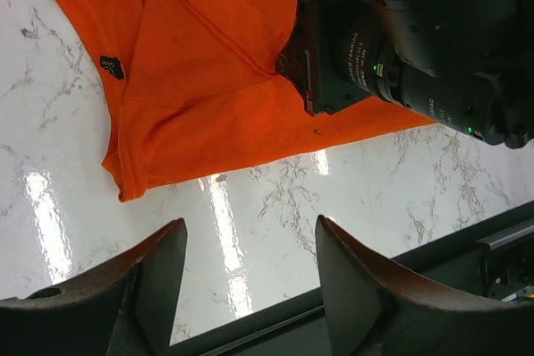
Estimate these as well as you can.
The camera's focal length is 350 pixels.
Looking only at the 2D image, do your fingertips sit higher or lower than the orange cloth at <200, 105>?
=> Lower.
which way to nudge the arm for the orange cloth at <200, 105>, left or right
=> Left.
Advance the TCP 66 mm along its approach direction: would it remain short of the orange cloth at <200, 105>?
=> Yes.
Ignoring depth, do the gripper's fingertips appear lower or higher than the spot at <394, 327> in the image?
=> Higher.
